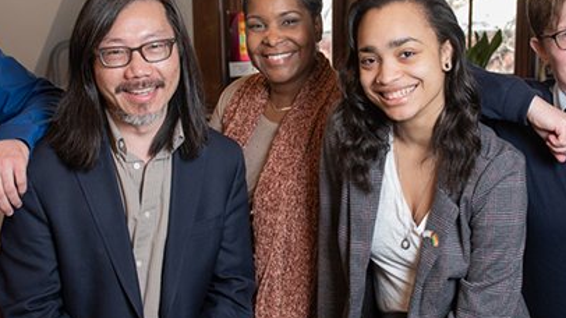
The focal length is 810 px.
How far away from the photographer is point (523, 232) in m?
1.69

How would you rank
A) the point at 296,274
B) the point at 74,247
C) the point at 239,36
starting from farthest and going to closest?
the point at 239,36, the point at 296,274, the point at 74,247

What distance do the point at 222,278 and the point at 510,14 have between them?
3764mm

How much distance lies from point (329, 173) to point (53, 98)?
66 centimetres

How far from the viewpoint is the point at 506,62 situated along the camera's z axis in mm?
5102

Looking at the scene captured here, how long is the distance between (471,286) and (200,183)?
1.97ft

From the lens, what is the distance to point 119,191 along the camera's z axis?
166 centimetres

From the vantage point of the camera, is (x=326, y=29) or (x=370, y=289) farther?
(x=326, y=29)

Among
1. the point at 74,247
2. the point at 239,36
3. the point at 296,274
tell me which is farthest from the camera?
the point at 239,36

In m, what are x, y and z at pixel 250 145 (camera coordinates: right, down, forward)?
(-0.09, -0.03, 2.14)

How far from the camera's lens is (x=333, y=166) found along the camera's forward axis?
1.83 metres

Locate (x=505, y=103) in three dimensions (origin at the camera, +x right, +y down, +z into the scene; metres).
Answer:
(0.48, -0.12, 1.79)

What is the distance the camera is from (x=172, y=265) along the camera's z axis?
5.52 ft

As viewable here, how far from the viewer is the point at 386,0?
5.53 ft

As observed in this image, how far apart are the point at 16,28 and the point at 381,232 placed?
262 cm

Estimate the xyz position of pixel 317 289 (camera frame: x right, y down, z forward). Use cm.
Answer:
(8, 32, 199)

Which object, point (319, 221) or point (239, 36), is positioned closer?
point (319, 221)

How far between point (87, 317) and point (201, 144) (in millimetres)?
439

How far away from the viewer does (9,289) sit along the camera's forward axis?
5.36ft

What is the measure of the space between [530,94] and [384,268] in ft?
1.60

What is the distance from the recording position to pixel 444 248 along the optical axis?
1668 mm

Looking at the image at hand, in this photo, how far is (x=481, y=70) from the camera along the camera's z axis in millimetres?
1922

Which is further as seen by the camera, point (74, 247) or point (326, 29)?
point (326, 29)
